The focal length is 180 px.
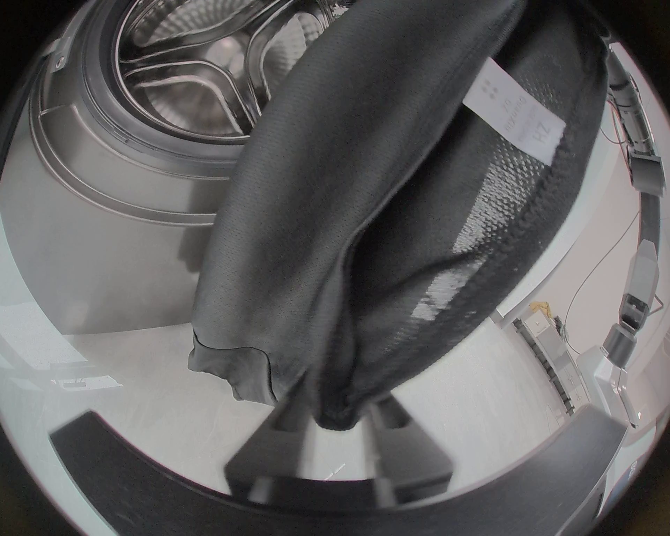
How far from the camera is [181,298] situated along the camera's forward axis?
23.1 centimetres

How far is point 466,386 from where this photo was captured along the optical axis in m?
0.509

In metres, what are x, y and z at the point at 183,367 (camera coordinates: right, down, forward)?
(-0.257, 0.169, 0.226)

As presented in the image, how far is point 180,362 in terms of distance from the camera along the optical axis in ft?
0.751

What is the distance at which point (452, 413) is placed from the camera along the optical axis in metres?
0.396

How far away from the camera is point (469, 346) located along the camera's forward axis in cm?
74.2

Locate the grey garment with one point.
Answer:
(363,231)

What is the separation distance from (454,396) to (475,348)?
46.0cm

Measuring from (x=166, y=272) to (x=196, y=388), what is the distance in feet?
0.638

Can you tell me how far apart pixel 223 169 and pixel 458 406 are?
80.3cm

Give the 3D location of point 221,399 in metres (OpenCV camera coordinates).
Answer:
(-0.186, 0.216, 0.227)

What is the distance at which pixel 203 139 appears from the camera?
0.161 meters

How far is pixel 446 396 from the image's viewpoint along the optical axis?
1.443 ft

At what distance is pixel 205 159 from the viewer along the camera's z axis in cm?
13.7

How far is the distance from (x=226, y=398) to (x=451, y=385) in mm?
657
